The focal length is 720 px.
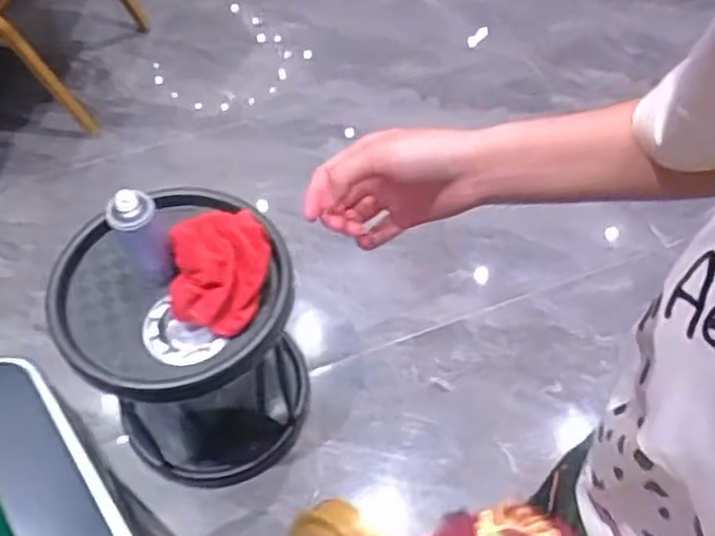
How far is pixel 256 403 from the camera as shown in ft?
4.985

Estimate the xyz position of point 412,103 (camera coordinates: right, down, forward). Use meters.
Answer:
(0.153, -0.460, 2.023)

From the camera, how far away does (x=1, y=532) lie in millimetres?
670

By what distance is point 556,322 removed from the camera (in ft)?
5.411

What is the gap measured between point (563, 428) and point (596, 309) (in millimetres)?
301

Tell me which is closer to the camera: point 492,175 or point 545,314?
point 492,175

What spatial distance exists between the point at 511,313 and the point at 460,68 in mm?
844

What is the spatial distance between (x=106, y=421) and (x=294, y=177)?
0.832m

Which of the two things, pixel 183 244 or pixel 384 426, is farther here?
pixel 384 426

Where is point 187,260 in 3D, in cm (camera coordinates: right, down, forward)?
(-25.5, -1.1, 110.0)

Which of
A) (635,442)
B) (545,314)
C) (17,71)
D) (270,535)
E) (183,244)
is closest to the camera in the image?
(635,442)

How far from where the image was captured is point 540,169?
1.593ft

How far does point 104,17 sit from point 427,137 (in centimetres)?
209.0

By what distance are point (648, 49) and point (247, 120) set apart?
4.024 feet

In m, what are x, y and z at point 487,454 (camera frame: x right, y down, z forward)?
(0.273, 0.390, 1.505)

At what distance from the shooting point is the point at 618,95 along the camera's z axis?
2101 millimetres

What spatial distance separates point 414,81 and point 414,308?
740mm

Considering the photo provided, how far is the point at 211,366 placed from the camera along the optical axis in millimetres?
1068

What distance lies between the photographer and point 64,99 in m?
1.995

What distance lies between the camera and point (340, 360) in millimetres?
1603

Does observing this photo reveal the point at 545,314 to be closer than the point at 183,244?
No

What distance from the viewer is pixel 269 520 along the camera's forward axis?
56.13 inches

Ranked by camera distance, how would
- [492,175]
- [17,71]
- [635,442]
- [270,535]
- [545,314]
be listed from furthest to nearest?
[17,71], [545,314], [270,535], [492,175], [635,442]
